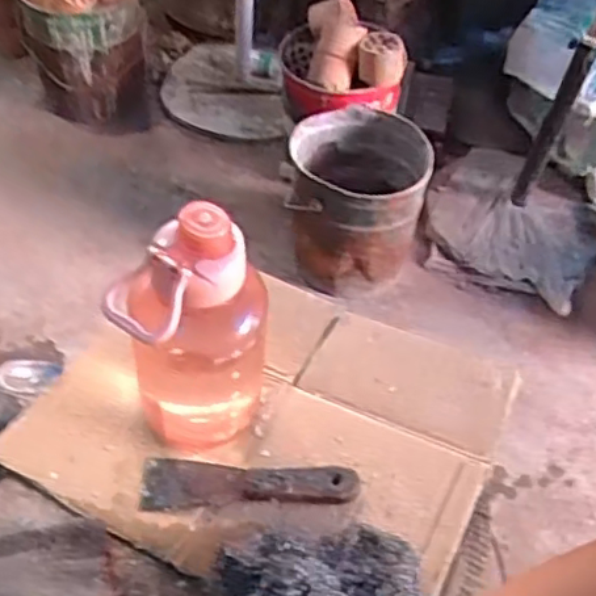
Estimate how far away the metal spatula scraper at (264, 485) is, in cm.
64.9
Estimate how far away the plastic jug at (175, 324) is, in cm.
61.1
